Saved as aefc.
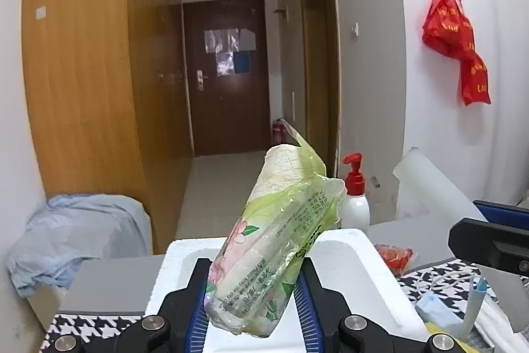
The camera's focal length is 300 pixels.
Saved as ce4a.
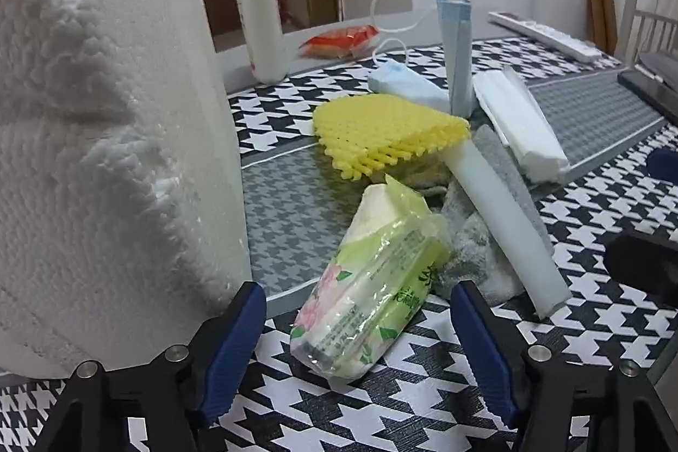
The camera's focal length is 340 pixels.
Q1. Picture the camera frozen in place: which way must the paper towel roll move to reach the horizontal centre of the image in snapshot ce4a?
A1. right

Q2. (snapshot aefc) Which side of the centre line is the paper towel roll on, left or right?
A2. right

